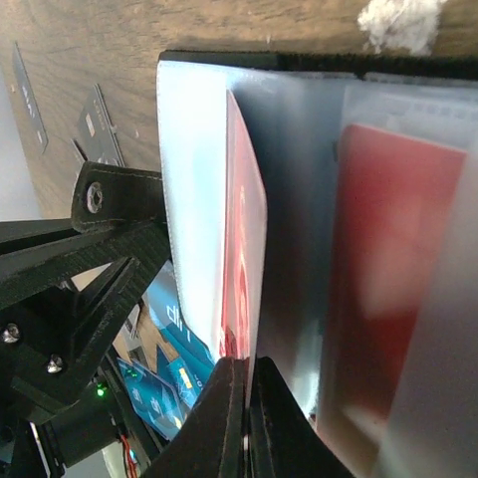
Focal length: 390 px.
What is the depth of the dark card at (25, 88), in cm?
34.8
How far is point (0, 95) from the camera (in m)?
0.491
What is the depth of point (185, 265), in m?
0.149
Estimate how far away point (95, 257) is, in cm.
13.6
